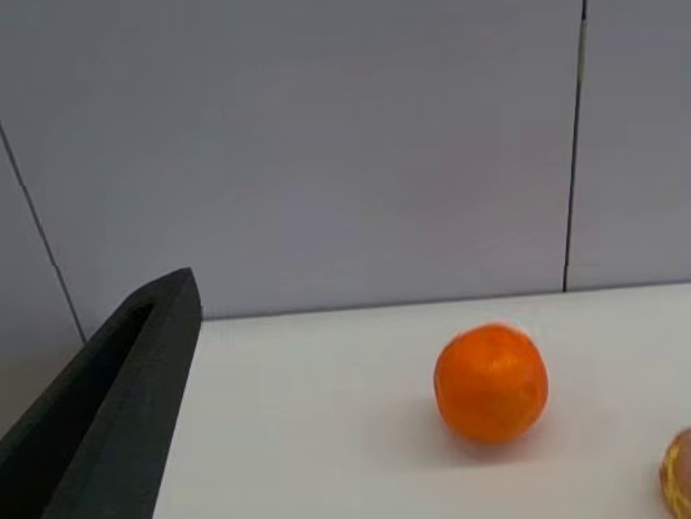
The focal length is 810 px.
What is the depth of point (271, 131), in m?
0.568
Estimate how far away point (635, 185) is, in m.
0.620
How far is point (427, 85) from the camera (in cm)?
55.6
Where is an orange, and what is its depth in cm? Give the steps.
Location: (493, 388)
Opposite edges: (469, 331), (511, 438)
Apparent span = √((511 - 469)² + (438 - 331)²) = 115 px
Physical span ≈ 7.4 cm
Depth = focal length · physical span / apparent span = 810 · 7.4 / 115 = 52.1 cm
